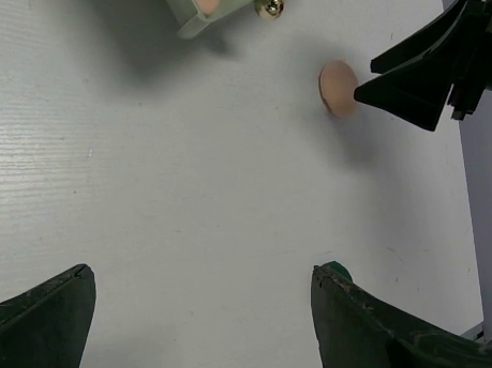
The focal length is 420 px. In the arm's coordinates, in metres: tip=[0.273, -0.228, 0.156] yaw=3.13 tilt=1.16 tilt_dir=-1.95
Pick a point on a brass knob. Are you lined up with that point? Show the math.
Brass knob: pixel (270, 4)
Where the gripper would land, going straight down: (60, 280)
Error right in the image ≈ 0.118 m
Error up in the image ≈ 0.201 m
Image right, in the arm's axes = (cos(yaw), sin(yaw)) = (cos(3.13), sin(3.13)) = (-1.000, 0.012)
Image up, in the arm's axes = (-sin(yaw), cos(yaw)) = (-0.012, -1.000)
Move = error right · image right + error up · image up = 0.118 · (-1.000, 0.012) + 0.201 · (-0.012, -1.000) = (-0.120, -0.200) m
Target = tip + move = (0.273, -0.228) + (-0.120, -0.200) = (0.153, -0.428) m
Length of the move = √((-0.120)² + (-0.200)²) = 0.233 m
Lined up (within 0.02 m)? 0.233 ≥ 0.02, so no
